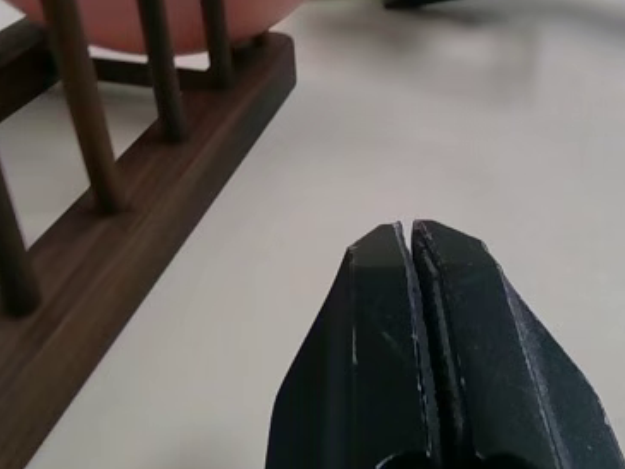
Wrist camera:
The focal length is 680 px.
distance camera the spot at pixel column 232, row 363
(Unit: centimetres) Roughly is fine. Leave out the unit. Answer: 17
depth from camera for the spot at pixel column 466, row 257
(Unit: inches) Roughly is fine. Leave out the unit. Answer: 3
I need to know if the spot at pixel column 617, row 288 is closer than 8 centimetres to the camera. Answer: Nope
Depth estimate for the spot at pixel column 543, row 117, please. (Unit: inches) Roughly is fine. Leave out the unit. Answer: 10
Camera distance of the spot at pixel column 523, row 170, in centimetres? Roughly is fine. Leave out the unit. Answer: 23
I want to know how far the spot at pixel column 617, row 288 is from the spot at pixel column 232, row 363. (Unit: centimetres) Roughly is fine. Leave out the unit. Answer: 11
